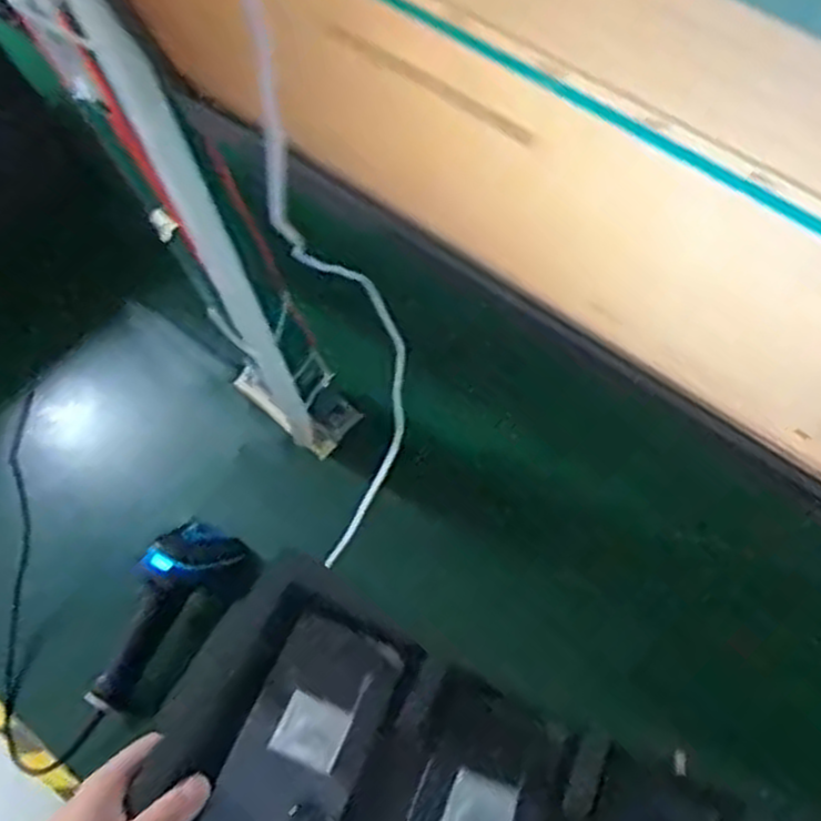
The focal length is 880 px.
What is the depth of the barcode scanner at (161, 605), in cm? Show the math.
Endpoints: (240, 539), (85, 699)
Physical size ≈ 18.7 cm
Apparent size = √((240 - 85)² + (699 - 539)²) = 223 px
Distance = focal length · physical size / apparent size = 880 · 18.7 / 223 = 73.8 cm
